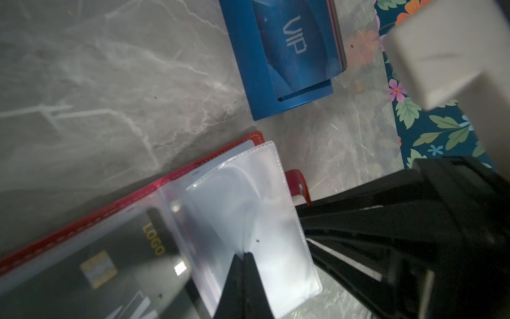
> If I want the fingers aimed exactly at the blue card at [298, 41], how do I shift them without going forward, in meters?
0.038 to the right, 0.102 up
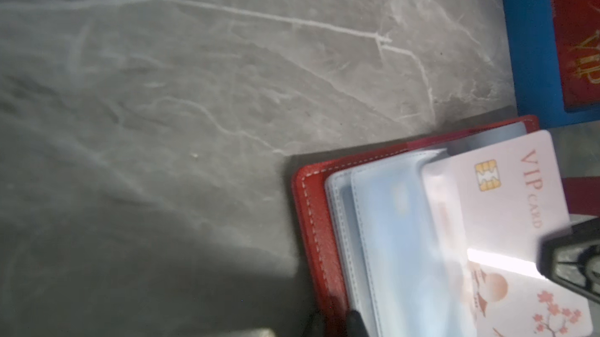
> If I want the fingers aimed exactly at the pink VIP card at [512, 209], how do I shift them without going forward, in meters?
0.074 to the right, 0.021 up
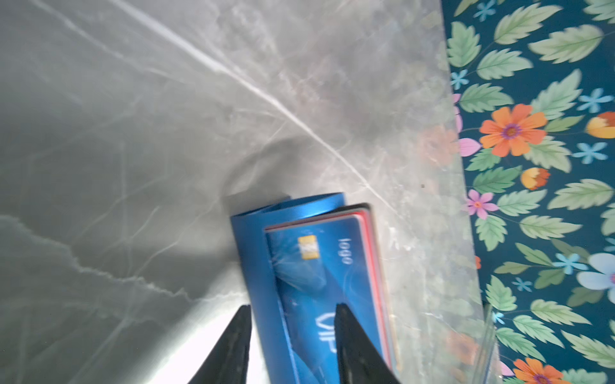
> If I want the fingers aimed exactly at the small blue metal stand at [249, 239], how do I shift them without going forward, in meters?
0.023 to the left, 0.019 up
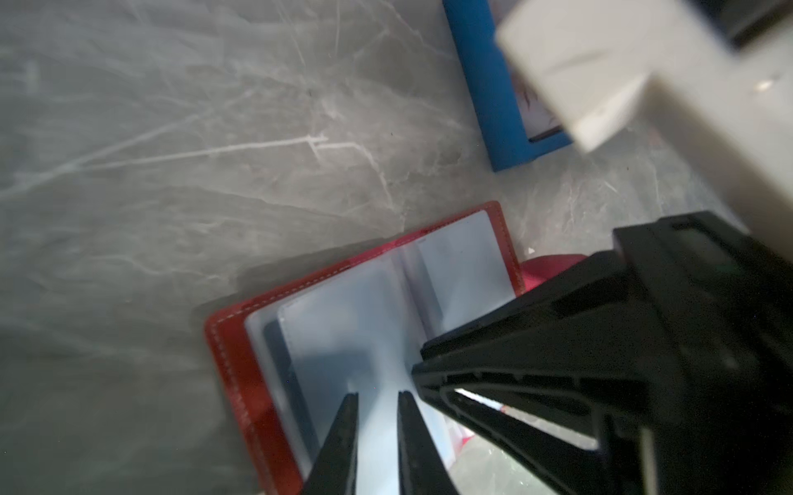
> If I want the fingers aimed exactly at the blue stand at [484, 86], how do I shift them without going forward, in meters?
0.065 to the right, 0.096 up
